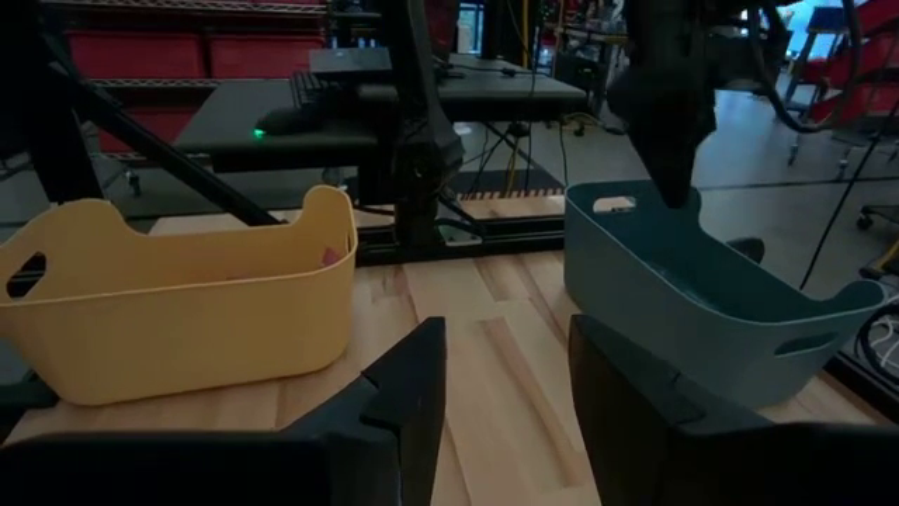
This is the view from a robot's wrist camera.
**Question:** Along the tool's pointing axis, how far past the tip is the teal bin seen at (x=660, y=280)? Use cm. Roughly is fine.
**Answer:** 24 cm

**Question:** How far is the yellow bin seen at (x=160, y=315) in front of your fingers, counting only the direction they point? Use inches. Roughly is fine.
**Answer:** 8 in

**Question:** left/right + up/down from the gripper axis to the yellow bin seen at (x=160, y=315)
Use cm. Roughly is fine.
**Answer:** Left by 23 cm, down by 10 cm

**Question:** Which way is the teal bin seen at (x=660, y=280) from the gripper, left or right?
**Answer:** Right

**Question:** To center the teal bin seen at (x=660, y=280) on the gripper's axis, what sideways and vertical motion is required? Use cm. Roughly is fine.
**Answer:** Right by 15 cm, down by 9 cm

